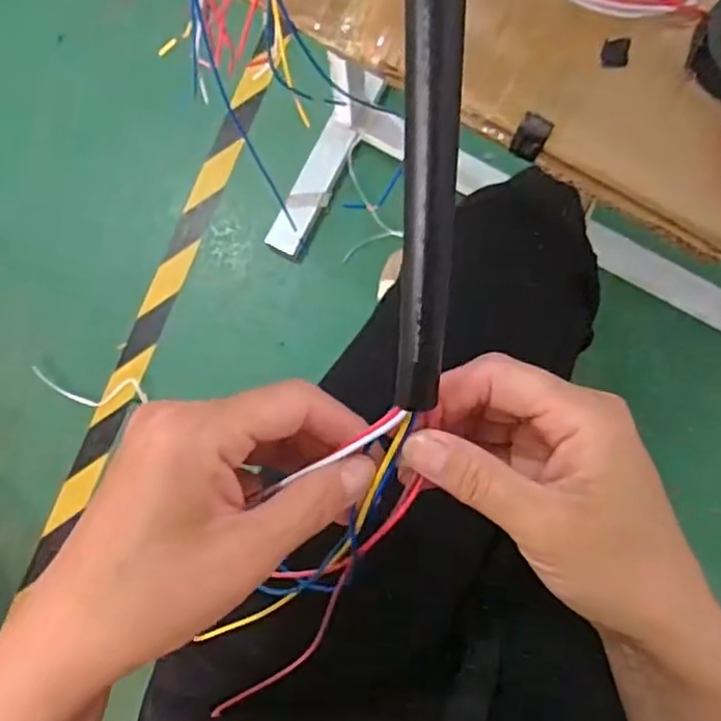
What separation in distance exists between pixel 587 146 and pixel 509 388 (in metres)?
0.20

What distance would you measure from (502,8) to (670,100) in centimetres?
10.5

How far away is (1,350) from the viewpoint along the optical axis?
1014 mm

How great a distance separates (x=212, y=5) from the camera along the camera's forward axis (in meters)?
0.41

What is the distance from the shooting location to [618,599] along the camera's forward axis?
0.22 metres

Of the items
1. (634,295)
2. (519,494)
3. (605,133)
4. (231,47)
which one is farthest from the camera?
(634,295)

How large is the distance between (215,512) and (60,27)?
1.04 m

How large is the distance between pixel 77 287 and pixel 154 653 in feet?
2.98

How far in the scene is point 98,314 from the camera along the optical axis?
3.344 feet

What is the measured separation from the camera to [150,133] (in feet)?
3.40

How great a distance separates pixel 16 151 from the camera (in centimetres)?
102.7

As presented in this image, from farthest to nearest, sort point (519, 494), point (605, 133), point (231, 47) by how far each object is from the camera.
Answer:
point (231, 47), point (605, 133), point (519, 494)

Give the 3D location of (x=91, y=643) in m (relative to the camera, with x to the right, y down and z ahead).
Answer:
(-0.083, 0.088, 0.206)

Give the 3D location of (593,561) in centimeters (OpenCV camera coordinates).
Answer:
(7.9, 6.8, 21.7)

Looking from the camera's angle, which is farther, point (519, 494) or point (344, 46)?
point (344, 46)

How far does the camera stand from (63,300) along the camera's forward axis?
102.3 cm

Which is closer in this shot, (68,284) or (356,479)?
(356,479)

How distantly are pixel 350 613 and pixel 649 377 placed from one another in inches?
30.29

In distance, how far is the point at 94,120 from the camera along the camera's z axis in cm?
103.5

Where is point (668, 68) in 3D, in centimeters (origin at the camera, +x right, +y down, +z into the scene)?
(17.0, -16.0, 36.7)

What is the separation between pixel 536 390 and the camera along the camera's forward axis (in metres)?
0.23

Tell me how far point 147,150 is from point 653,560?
998 mm

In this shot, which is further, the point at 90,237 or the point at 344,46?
the point at 90,237
